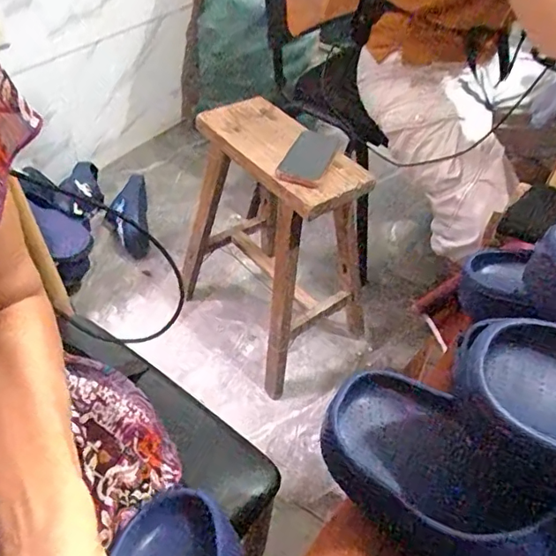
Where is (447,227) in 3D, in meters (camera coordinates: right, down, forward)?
(0.361, -0.108, 1.077)

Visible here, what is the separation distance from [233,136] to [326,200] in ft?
0.818

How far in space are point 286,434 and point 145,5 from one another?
1.470m

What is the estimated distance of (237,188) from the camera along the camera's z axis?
1.695 m

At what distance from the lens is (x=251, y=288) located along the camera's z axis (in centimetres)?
139.7

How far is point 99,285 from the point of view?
140.4 centimetres

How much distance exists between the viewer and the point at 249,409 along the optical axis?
112.6 centimetres

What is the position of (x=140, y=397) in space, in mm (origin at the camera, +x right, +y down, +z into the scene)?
(-132, 115, 486)

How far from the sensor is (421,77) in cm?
105.2

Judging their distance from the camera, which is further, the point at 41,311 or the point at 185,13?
the point at 185,13

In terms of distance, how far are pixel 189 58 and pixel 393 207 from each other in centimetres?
90.9

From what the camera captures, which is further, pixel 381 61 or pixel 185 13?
pixel 185 13

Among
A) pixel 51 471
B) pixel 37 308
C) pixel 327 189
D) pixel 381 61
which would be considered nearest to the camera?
pixel 51 471

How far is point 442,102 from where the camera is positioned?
1.051 metres

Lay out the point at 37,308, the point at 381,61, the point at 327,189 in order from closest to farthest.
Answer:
the point at 37,308, the point at 327,189, the point at 381,61

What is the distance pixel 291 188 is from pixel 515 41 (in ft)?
1.953

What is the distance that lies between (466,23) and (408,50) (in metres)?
0.242

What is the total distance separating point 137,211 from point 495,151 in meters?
0.989

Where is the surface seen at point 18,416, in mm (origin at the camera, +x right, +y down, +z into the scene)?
(-158, 84, 308)

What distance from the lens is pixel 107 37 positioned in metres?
1.623

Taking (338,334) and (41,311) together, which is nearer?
(41,311)

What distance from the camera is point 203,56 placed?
177.0cm

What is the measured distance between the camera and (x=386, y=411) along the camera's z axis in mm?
392
